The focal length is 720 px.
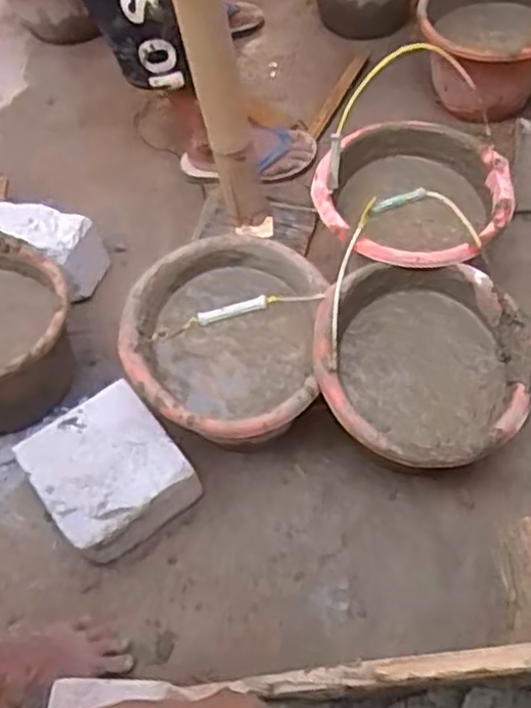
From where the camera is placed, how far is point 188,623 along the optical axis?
0.987 meters

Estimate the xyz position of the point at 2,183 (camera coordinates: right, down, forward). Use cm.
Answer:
(-51.2, -33.8, 148.0)

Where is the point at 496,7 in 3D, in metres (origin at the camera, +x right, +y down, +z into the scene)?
(0.470, -0.703, 1.410)

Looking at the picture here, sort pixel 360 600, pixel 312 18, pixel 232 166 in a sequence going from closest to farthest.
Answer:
pixel 360 600
pixel 232 166
pixel 312 18

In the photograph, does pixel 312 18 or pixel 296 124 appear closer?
pixel 296 124

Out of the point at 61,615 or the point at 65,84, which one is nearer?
the point at 61,615

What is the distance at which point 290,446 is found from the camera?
1.084 m

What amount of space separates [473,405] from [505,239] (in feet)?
1.458

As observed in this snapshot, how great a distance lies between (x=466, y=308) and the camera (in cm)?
101.1

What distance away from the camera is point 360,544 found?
3.337ft

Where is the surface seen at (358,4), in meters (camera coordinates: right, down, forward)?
(0.210, -0.778, 1.577)

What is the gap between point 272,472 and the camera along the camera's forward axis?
3.557 ft

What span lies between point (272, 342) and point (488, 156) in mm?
456

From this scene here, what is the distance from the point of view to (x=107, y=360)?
1.220 m

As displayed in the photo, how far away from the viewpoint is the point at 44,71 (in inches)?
67.93

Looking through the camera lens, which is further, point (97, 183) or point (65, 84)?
point (65, 84)

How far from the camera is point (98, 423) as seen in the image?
1036mm

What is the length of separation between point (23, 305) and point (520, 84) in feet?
3.149

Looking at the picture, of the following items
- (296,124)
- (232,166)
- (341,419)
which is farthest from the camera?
(296,124)

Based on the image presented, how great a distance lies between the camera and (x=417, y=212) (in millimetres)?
1118

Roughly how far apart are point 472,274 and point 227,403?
0.381 meters

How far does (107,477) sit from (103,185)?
0.724m

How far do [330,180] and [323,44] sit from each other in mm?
709
